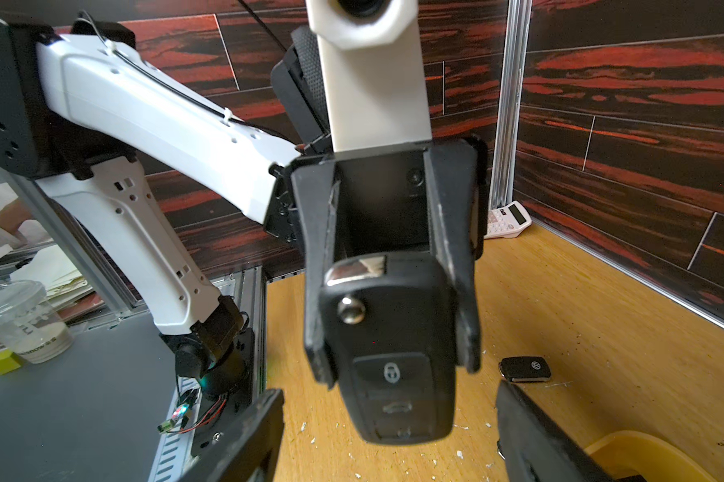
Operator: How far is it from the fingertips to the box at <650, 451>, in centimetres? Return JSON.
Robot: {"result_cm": 36.2}
